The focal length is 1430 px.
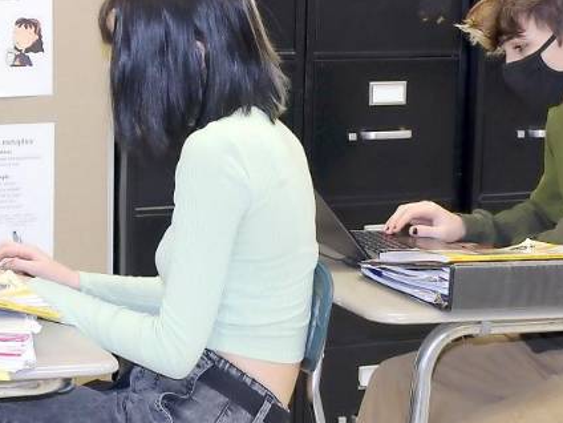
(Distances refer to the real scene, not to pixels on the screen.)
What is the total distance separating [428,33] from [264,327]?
1534 millimetres

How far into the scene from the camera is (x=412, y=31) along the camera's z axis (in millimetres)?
3390

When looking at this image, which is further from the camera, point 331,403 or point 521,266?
point 331,403

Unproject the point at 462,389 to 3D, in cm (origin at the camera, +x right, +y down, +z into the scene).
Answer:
(33, 33, 263)

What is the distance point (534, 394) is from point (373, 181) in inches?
40.5

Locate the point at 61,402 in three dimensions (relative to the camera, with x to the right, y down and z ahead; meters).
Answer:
(-0.32, 0.28, 2.07)

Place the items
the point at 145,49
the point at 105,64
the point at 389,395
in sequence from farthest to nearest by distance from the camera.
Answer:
the point at 105,64 > the point at 389,395 > the point at 145,49

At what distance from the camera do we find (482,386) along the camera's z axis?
8.58 ft

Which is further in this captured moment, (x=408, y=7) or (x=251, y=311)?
(x=408, y=7)

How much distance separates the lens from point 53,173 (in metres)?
3.18

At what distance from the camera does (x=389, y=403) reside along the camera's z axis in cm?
265

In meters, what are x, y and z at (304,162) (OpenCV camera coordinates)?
(0.03, -0.07, 2.11)

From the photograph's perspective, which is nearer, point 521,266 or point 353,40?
point 521,266

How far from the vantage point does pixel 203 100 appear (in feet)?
6.72

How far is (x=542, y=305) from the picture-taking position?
88.4 inches

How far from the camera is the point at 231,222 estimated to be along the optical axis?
6.37ft

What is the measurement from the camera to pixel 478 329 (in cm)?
225

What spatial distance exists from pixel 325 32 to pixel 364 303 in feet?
4.01

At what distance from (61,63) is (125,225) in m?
0.39

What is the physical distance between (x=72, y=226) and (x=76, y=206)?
1.8 inches

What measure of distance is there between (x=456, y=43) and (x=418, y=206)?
2.72 feet

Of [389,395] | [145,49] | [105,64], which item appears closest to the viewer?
[145,49]

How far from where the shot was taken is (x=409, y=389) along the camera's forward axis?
2.65 m
